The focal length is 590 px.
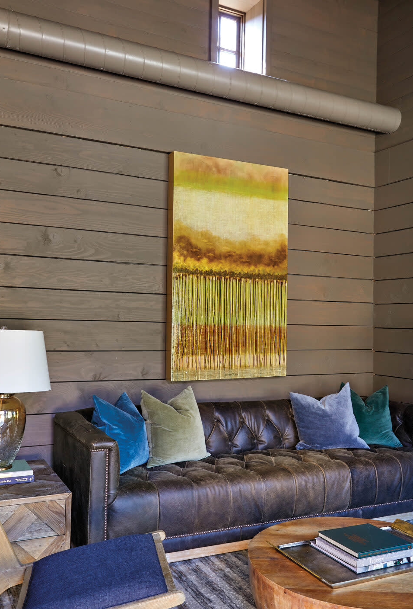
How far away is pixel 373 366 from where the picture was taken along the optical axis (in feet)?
16.4

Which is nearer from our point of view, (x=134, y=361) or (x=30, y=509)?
(x=30, y=509)

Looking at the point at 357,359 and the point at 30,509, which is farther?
the point at 357,359

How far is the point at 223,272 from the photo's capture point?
425cm

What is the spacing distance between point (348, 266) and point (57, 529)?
3.12 m

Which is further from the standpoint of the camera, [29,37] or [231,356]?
[231,356]

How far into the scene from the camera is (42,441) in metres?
3.69

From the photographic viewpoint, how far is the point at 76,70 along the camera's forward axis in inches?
150

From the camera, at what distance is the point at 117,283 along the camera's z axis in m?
3.94

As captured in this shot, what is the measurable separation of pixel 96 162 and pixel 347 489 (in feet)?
8.56

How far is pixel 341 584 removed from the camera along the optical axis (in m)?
2.10

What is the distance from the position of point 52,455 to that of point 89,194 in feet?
5.49

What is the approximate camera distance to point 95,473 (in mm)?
2913

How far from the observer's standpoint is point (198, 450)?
12.0 feet

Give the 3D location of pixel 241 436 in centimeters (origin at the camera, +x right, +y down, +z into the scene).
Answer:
(24, 90, 403)

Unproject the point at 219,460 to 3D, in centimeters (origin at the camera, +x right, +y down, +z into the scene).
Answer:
(8, 96, 365)

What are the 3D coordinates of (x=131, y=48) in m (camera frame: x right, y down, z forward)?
(-0.48, -1.65, 3.78)

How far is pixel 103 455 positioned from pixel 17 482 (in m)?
0.47

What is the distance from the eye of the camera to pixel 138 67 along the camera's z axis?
383cm

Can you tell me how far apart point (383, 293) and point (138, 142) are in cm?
238

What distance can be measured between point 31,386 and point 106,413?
516 mm

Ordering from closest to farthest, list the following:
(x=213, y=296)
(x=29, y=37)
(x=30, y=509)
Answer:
(x=30, y=509) < (x=29, y=37) < (x=213, y=296)

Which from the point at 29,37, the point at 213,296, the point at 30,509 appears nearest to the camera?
the point at 30,509
